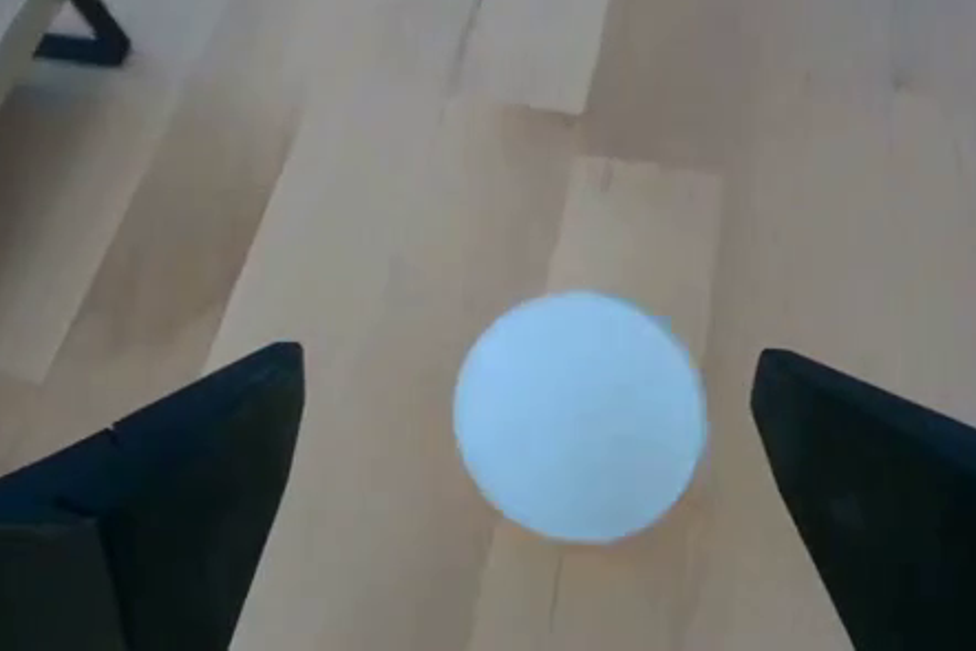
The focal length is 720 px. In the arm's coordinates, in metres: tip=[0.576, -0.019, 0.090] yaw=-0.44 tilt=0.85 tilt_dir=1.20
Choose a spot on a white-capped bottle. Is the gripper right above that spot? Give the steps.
White-capped bottle: at (581, 413)
Going straight down, the gripper lands at: (532, 423)
Offset right in the image ~ 0.009 m
Offset up in the image ~ 0.001 m
Image right, in the arm's axes = (cos(yaw), sin(yaw)) = (cos(-0.44), sin(-0.44)) = (0.905, -0.426)
Image up, in the arm's axes = (-sin(yaw), cos(yaw)) = (0.426, 0.905)
Move = offset right * image right + offset up * image up = 0.009 * (0.905, -0.426) + 0.001 * (0.426, 0.905) = (0.009, -0.003) m
Target = tip + move = (0.576, -0.019) + (0.009, -0.003) = (0.585, -0.022) m
Distance to move = sqrt(0.009**2 + (-0.003)**2) = 0.009 m
Lined up (within 0.02 m)? 0.009 < 0.02, so yes
